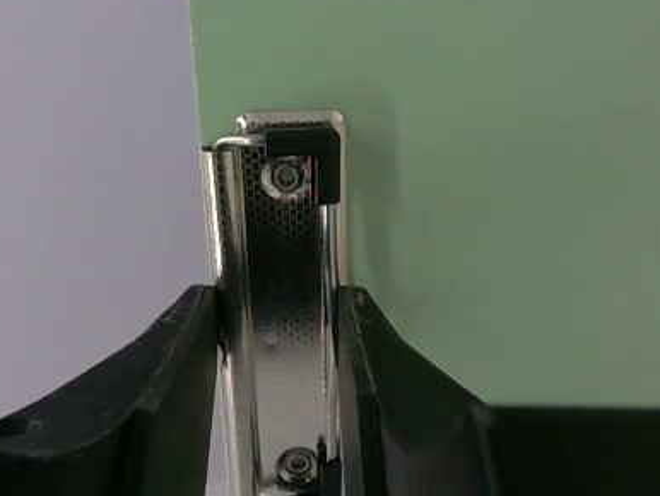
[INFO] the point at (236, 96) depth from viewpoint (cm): 13.5
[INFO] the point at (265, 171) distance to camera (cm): 13.3
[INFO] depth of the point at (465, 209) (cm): 14.4
